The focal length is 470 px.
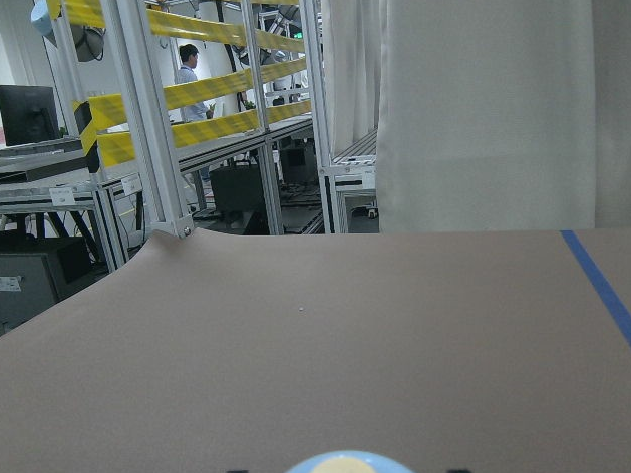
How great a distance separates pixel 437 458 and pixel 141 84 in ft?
1.462

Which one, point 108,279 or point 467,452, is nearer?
point 467,452

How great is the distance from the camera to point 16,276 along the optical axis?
1.864 m

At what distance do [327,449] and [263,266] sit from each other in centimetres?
24.8

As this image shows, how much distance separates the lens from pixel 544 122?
35.04 inches

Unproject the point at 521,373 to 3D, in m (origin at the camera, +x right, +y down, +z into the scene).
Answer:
(0.108, 0.072, 0.244)

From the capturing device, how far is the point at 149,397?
26.6 centimetres

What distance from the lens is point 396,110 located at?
979 mm

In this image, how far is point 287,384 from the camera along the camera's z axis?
26.1cm

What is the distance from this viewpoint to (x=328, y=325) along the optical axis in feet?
1.053

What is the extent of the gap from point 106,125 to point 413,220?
0.903 metres

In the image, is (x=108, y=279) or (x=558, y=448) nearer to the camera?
(x=558, y=448)

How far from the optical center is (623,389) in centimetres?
22.2

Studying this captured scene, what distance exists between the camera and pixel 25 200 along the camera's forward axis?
1.448 metres

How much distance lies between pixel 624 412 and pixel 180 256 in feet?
1.337

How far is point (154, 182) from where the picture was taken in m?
0.513

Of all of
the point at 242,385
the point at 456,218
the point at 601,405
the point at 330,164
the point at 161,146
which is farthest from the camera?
the point at 330,164

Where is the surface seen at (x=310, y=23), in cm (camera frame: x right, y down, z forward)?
(-1.1, -46.2, 101.0)

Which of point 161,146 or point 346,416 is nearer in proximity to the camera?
point 346,416

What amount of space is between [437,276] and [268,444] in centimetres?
20.9

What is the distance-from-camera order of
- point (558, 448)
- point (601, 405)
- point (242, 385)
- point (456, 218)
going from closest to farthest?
point (558, 448)
point (601, 405)
point (242, 385)
point (456, 218)

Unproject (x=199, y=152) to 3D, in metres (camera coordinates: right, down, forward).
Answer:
(-0.432, -0.311, 1.730)

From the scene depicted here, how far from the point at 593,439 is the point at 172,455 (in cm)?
18.7
